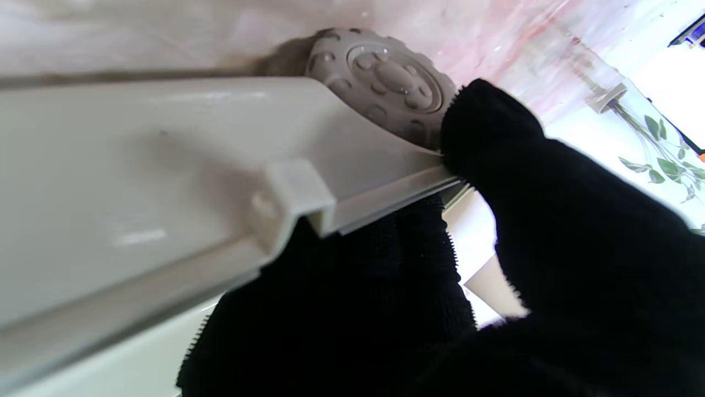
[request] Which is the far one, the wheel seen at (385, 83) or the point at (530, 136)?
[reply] The wheel seen at (385, 83).
